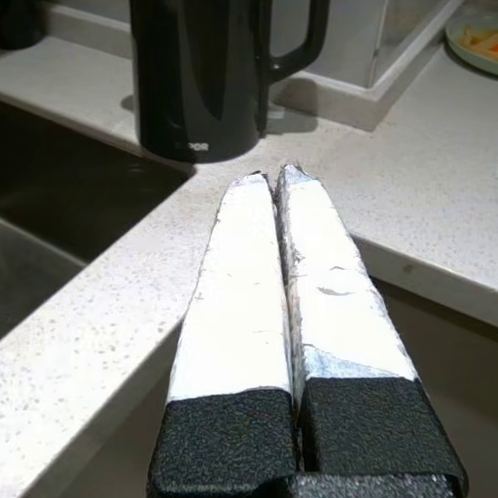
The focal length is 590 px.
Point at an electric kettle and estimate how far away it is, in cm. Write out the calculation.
Position in the image: (210, 24)
Edge pixels: (131, 37), (328, 10)
Size in the image = √((328 - 131)² + (37 - 10)²) = 199 px
Physical size ≈ 18.6 cm
Distance = focal length × physical size / size in the image = 590 × 18.6 / 199 = 55.1 cm
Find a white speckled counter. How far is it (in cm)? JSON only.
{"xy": [454, 206], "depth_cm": 56.0}
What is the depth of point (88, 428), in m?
0.376
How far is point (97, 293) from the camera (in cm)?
46.2
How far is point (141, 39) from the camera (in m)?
0.533
